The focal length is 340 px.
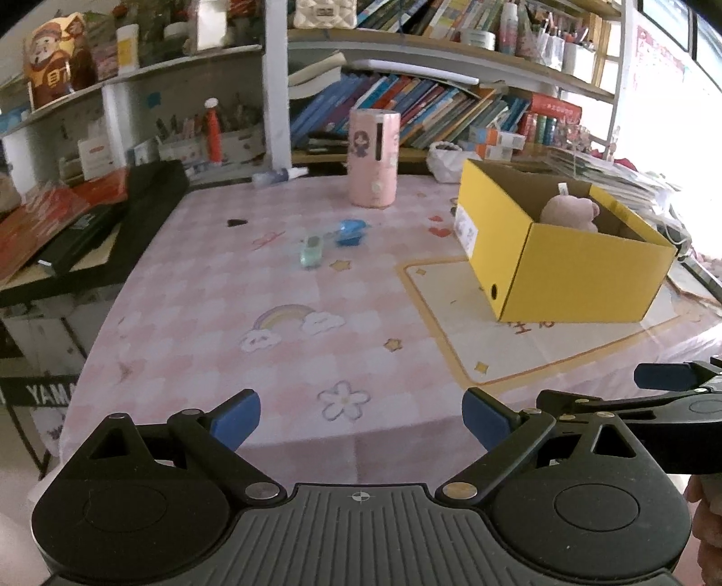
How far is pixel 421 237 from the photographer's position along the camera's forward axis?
0.481 meters

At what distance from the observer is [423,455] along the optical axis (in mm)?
238

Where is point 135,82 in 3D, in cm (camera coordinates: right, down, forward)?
(-61.6, -62.1, 59.4)

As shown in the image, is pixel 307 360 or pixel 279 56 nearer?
pixel 307 360

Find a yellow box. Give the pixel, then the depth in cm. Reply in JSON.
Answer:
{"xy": [563, 266], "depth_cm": 28.5}

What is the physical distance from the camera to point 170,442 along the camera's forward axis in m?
0.079

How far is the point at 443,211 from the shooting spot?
1.860ft

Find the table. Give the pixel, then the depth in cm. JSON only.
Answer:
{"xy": [203, 315], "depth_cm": 33.5}

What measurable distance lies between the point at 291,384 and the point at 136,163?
2.558 feet

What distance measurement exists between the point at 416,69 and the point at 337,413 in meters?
0.745

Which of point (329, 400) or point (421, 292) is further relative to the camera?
point (421, 292)

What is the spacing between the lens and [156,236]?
480 mm

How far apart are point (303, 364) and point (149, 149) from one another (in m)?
0.814

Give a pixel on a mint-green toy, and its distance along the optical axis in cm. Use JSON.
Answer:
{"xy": [311, 252], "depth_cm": 40.1}

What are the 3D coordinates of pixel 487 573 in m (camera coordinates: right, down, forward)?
(0.019, 0.041, 0.038)

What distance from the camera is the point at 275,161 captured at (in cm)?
65.4

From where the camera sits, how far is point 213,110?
1.805ft

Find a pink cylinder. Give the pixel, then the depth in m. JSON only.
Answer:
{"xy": [374, 157], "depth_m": 0.499}

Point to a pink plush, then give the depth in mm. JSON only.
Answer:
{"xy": [569, 211], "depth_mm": 346}

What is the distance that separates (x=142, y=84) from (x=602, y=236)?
109.5 centimetres

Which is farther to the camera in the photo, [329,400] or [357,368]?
[357,368]

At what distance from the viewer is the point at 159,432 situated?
0.080 meters

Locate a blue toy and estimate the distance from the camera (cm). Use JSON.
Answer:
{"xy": [351, 232], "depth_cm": 44.4}
